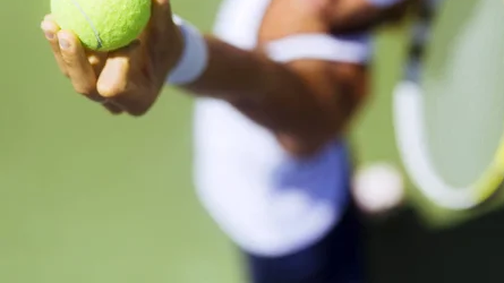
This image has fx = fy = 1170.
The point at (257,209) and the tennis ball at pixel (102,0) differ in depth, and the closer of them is the tennis ball at pixel (102,0).
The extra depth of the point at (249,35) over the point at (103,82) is 320 mm.
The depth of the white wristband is 901 mm.
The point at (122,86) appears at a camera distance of 825 mm.
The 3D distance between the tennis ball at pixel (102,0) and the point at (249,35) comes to 313 mm.
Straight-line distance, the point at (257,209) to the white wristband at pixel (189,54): 367 mm.
